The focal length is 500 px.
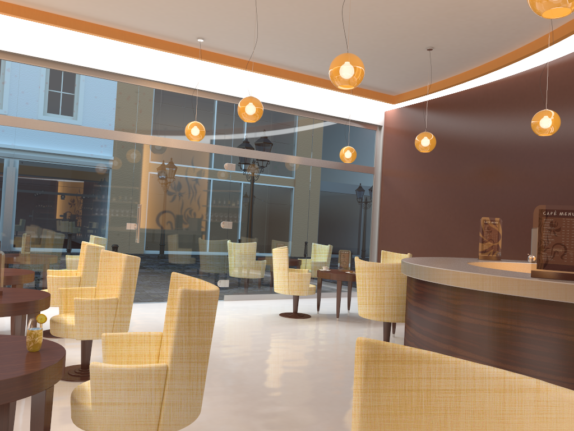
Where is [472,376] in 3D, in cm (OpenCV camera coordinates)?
(47, 41, 126)

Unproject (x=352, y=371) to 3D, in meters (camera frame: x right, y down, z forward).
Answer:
(0.61, 1.46, 4.64)

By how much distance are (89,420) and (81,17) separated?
6065 millimetres

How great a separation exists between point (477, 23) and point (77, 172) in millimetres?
5852

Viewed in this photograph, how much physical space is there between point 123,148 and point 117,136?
0.68 feet

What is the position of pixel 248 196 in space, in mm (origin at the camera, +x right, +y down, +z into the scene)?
(-684, -330, 8733)

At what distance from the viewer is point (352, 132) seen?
9.90 metres

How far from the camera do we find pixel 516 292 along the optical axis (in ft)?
8.97

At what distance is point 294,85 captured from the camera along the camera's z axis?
898 cm

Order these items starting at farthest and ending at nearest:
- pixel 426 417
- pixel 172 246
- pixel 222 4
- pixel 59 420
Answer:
pixel 172 246 → pixel 222 4 → pixel 59 420 → pixel 426 417

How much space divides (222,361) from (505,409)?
3.85m

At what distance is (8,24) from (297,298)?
5543 mm

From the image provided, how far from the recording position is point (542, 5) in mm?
2564

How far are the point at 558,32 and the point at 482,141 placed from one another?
6.86 ft

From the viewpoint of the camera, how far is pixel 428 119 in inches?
360

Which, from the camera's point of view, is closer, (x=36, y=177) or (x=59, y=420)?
(x=59, y=420)

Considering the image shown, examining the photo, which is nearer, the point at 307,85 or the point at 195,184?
the point at 195,184

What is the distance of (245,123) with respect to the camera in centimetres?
870

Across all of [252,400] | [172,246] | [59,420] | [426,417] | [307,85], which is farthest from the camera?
[307,85]

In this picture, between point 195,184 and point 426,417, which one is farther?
point 195,184

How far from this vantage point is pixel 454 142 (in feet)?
28.1

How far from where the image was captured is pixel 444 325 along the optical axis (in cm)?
321

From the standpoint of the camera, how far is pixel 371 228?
10.2m
